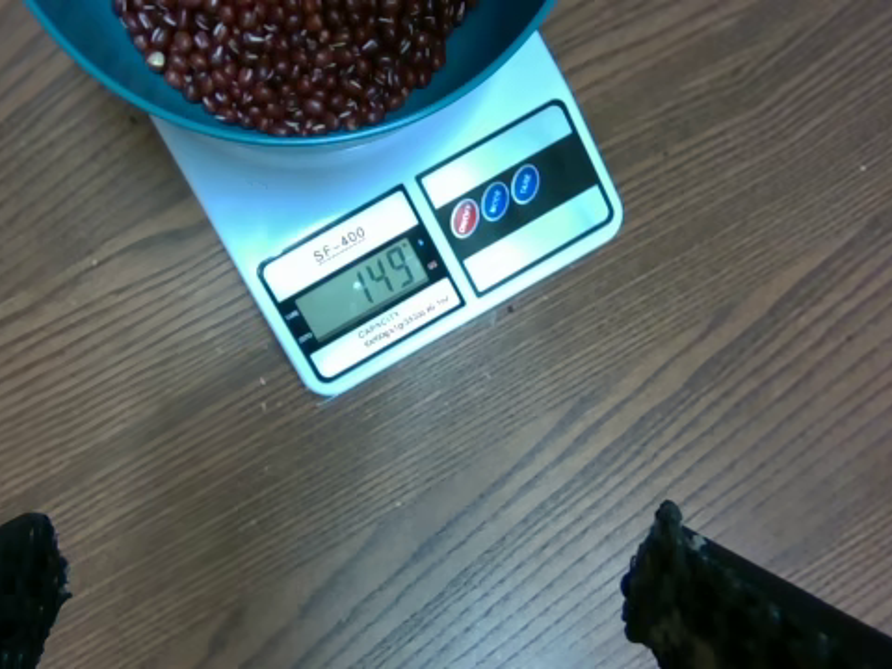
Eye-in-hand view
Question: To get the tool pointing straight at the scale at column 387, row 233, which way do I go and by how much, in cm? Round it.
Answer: Right 1 cm; up 0 cm

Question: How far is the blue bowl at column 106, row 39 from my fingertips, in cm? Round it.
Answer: 18 cm

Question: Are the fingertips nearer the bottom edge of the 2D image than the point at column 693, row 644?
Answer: No

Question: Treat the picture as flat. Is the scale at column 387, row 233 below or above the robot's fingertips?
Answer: Above

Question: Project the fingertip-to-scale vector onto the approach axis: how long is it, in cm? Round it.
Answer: 16 cm

